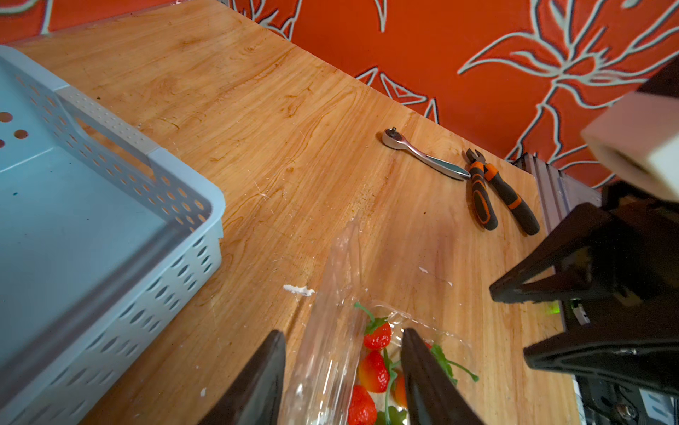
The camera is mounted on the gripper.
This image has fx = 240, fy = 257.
Query: hey which is further back, the metal utensil at pixel (394, 140) or the strawberry at pixel (373, 374)
Reply in plain English.
Result: That would be the metal utensil.
Query: What is the direct line distance between the light blue basket at pixel (109, 238) and the green stem at pixel (451, 362) (cm)? A rough figure will do. Reply in plain English.
Result: Somewhere around 31 centimetres.
Query: With the gripper opened to 3.7 centimetres, will the strawberry at pixel (373, 374) fit between the fingers? (Y/N)
Result: Y
